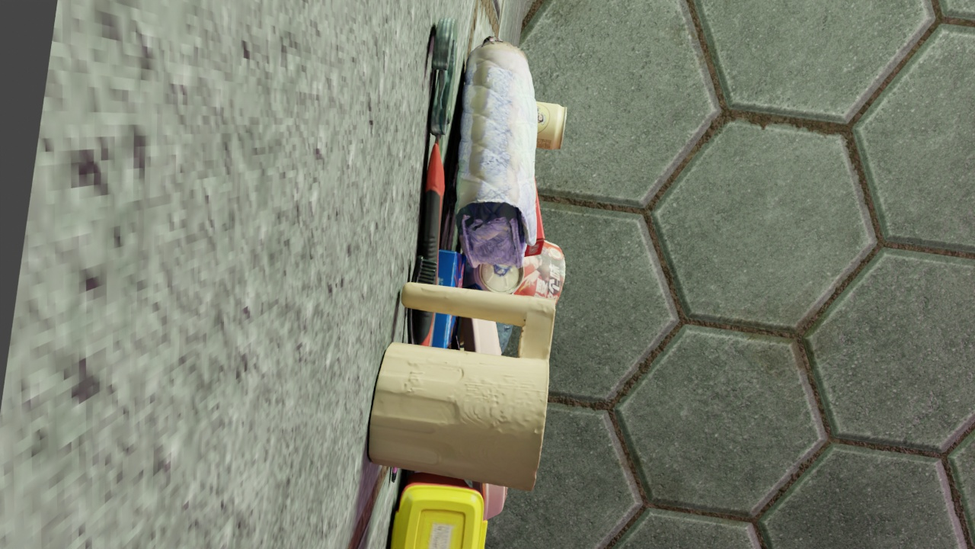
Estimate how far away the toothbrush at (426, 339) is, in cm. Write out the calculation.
Opposite edges: (418, 255), (395, 480)
Physical span across the view ≈ 17.1 cm
Apparent span = sqrt((418 - 395)^2 + (480 - 255)^2) = 226 px
Focal length ≈ 700 px
Depth = focal length * physical span / apparent span = 700 * 17.1 / 226 = 53.0 cm
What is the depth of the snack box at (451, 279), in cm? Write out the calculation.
Opposite edges: (452, 251), (444, 348)
Physical span across the view ≈ 9.3 cm
Apparent span = sqrt((452 - 444)^2 + (348 - 251)^2) = 97 px
Depth = focal length * physical span / apparent span = 700 * 9.3 / 97 = 67.1 cm
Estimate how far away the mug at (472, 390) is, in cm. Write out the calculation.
Opposite edges: (480, 291), (449, 477)
Physical span across the view ≈ 12.3 cm
Apparent span = sqrt((480 - 449)^2 + (477 - 291)^2) = 189 px
Depth = focal length * physical span / apparent span = 700 * 12.3 / 189 = 45.6 cm
